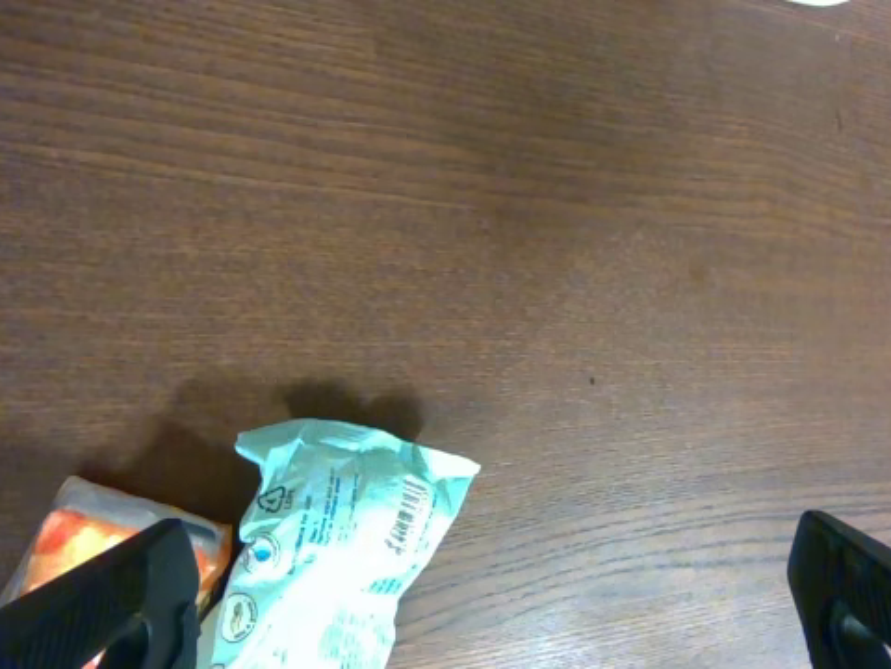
How big is the sideways gap from the hand to the barcode @ (414,495), and which way?
2.7cm to the left, more or less.
Along the approach axis, how far is the barcode @ (414,495) ahead of the jaws?
Close to 8.8cm.
